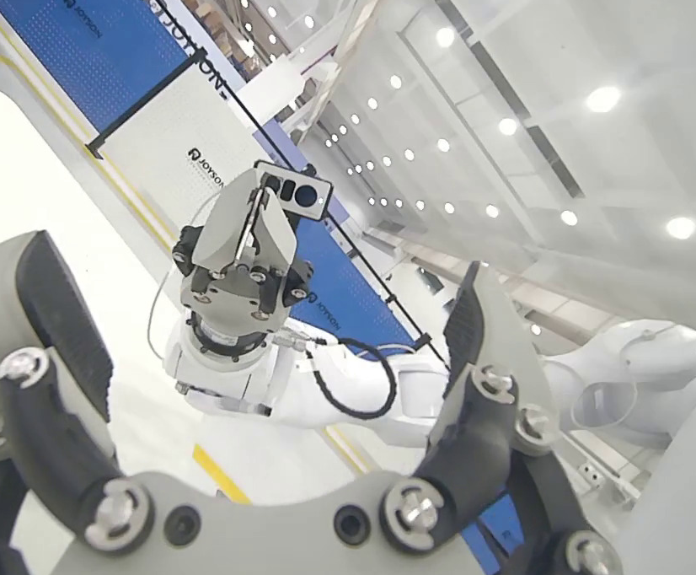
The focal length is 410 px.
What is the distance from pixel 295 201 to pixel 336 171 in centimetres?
711.1

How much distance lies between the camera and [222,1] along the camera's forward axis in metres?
6.02

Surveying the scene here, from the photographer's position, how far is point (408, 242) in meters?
7.35

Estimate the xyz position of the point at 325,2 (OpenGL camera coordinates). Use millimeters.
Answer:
(-276, 4102, -5421)

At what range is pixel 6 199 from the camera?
0.41 metres

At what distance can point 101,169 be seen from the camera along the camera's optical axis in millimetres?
2845

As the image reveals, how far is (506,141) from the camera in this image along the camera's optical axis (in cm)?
509.8

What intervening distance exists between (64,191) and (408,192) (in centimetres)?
730.7

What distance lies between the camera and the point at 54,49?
2574 mm

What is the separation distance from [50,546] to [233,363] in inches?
6.90

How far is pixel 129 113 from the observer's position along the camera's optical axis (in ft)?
9.40

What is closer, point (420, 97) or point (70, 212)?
point (70, 212)

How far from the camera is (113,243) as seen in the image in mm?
622

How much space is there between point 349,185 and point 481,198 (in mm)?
2207

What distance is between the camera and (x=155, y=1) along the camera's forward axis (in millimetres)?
2735

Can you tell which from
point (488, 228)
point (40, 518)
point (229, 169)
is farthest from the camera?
point (488, 228)

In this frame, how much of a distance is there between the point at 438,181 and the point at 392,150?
97.8 cm

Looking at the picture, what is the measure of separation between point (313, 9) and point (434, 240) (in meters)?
4.50

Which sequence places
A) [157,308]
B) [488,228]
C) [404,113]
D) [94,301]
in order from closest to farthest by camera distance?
[94,301]
[157,308]
[404,113]
[488,228]

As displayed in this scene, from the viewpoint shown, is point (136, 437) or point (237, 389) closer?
point (237, 389)

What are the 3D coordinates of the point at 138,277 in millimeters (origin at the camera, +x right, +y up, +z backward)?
(-354, 14, -640)

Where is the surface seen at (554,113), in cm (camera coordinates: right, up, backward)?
(211.6, 178.1, -428.1)

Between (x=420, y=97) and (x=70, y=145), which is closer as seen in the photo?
(x=70, y=145)
